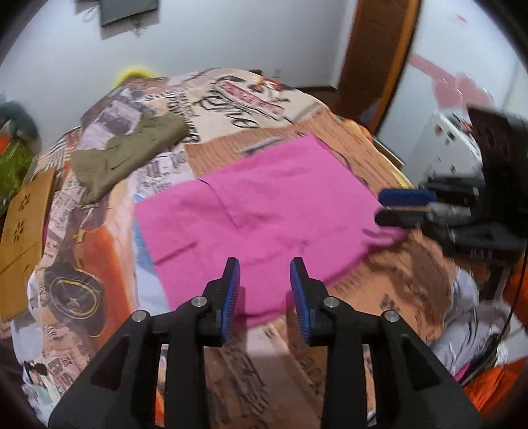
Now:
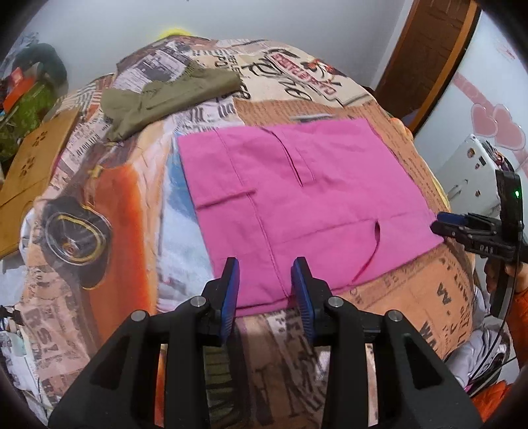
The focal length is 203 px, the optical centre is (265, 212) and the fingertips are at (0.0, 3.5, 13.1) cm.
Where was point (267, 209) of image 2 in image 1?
[207, 255]
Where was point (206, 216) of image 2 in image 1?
[163, 271]
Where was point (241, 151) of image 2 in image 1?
[183, 209]
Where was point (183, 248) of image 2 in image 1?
[153, 298]
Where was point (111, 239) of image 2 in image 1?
[103, 294]
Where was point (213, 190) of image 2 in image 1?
[165, 248]
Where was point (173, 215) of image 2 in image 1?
[142, 273]
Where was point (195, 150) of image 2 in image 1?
[148, 215]
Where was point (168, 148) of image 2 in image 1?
[131, 211]
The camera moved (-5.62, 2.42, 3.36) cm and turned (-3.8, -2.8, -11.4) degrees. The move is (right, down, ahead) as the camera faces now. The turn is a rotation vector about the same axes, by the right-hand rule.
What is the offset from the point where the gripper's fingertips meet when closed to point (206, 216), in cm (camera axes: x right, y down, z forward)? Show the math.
Same point in image 1: (163, 271)
Lens distortion: too large to triangulate
Depth ≈ 15.3 cm
Right of the camera ≈ -4.6 cm
Down from the camera ≈ 0.3 cm
Offset = (right, down, depth) - fingertips = (-4.6, 0.3, 15.3) - (0.0, 3.5, 13.1) = (-4.6, -3.2, 2.2) cm
Is that point where the fingertips would close? no
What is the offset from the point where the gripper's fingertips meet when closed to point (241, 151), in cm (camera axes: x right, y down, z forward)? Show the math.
Same point in image 1: (183, 209)
Lens distortion: too large to triangulate
Depth ≈ 18.9 cm
Right of the camera = (x - centre x) × depth / focal length = (241 - 265) × 18.9 / 203 = -2.2 cm
Down from the camera = (y - centre y) × depth / focal length = (151 - 212) × 18.9 / 203 = -5.7 cm
Offset = (right, down, depth) - fingertips = (-2.2, -5.7, 18.9) - (0.0, 3.5, 13.1) = (-2.2, -9.2, 5.8) cm
Is that point where the fingertips would close? no
